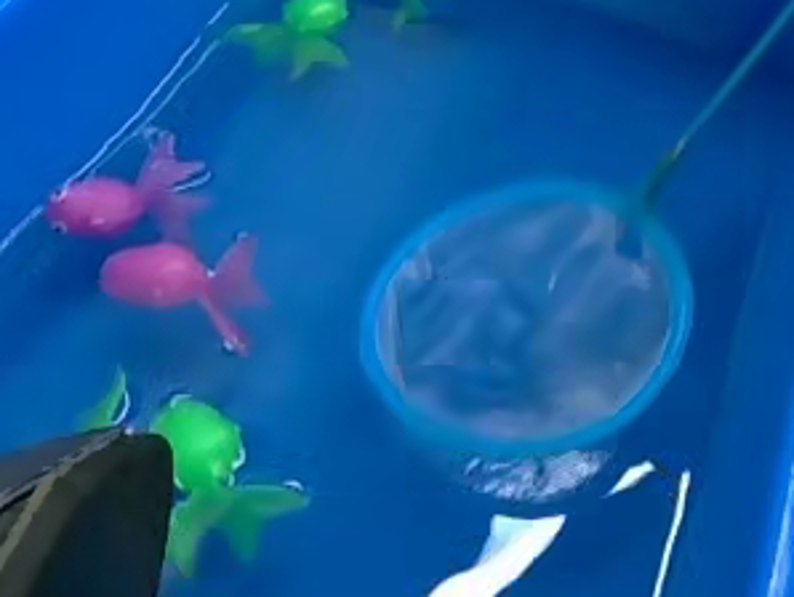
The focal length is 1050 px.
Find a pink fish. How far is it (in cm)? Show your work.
Pixel: (161, 275)
Endpoints: (140, 248), (262, 303)
Size in pixels = √((262 - 140)² + (303 - 248)²) = 134 px
Real size ≈ 2.9 cm
Distance = focal length × real size / size in pixels = 1050 × 2.9 / 134 = 22.7 cm
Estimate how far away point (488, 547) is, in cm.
21.6
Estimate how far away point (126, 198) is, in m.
0.243
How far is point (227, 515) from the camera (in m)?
0.210
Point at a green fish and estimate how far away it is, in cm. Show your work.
Pixel: (315, 14)
Endpoints: (251, 45), (344, 23)
Size in pixels = √((344 - 251)² + (45 - 23)²) = 96 px
Real size ≈ 2.8 cm
Distance = focal length × real size / size in pixels = 1050 × 2.8 / 96 = 30.6 cm
